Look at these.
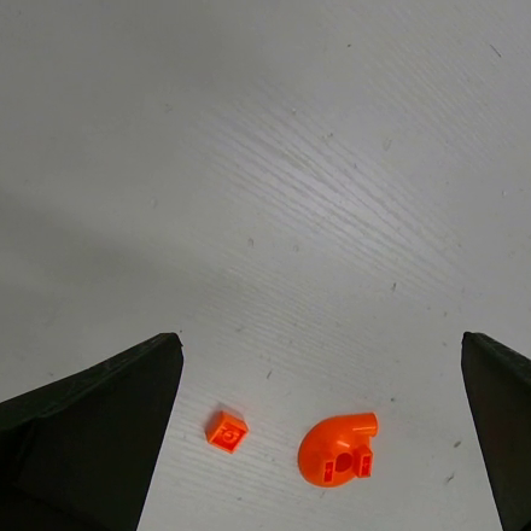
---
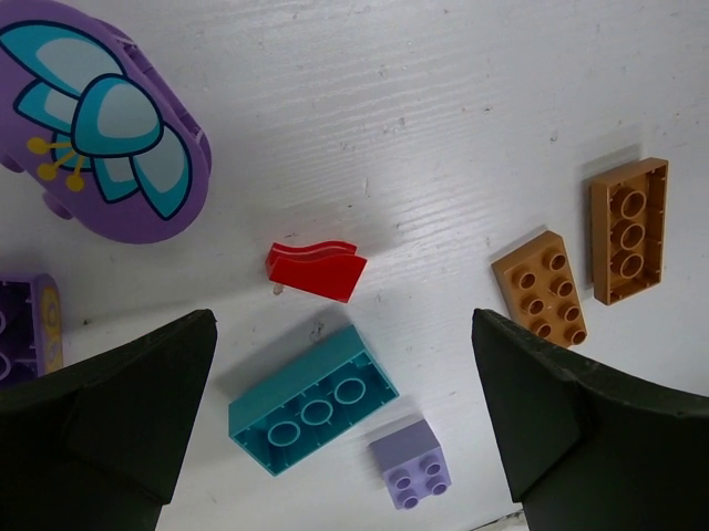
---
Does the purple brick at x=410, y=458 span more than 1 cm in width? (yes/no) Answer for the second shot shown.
Yes.
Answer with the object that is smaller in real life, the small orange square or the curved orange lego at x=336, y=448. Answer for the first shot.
The small orange square.
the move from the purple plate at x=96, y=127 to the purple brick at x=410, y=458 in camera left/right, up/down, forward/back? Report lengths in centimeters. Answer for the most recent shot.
Right 9.1 cm, down 12.6 cm and forward 10.0 cm.
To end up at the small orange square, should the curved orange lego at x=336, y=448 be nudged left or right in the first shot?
Left.
